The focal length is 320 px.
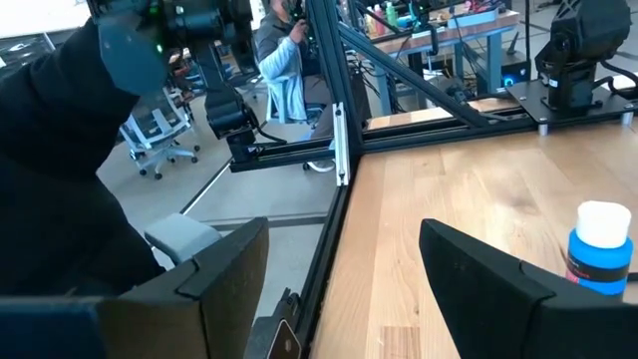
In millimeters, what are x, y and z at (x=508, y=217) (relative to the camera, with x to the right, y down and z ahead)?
(222, 47, 373)

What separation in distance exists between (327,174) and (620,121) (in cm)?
199.2

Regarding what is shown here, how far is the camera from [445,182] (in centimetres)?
47.0

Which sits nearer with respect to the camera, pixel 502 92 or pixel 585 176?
pixel 585 176

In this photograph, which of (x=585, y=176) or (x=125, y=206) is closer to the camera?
(x=585, y=176)

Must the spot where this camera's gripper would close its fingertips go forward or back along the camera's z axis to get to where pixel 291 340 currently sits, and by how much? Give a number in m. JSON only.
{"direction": "forward", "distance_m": 0.162}

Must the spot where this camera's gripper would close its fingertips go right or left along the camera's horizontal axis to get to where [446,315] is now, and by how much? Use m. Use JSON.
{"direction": "right", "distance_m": 0.025}

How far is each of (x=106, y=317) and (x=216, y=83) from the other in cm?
61.1

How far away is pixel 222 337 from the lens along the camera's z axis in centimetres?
6.9

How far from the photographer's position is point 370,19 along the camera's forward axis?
198.0 cm

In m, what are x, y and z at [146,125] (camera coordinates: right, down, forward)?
(-1.787, -0.544, 3.359)

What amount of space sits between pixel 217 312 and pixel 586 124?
630 millimetres

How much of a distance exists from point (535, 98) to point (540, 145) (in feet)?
0.443

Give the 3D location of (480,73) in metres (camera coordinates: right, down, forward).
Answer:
(0.965, -0.614, 1.901)

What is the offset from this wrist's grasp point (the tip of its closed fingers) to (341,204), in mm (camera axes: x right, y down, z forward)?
(25, 23, 380)

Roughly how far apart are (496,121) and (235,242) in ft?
1.883

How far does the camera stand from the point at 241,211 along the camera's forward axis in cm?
229.1

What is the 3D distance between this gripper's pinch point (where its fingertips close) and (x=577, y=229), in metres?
0.212

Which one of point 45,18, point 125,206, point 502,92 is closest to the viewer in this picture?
point 502,92

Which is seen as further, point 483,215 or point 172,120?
point 172,120

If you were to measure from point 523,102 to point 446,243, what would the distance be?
0.604 m

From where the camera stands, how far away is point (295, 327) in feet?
1.031

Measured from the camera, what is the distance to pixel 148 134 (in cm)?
335.8

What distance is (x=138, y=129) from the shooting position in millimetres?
3275

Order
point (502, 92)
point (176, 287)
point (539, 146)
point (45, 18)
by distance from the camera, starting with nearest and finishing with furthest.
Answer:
point (176, 287), point (539, 146), point (502, 92), point (45, 18)

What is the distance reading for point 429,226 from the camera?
10.1 centimetres

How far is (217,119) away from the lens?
625 millimetres
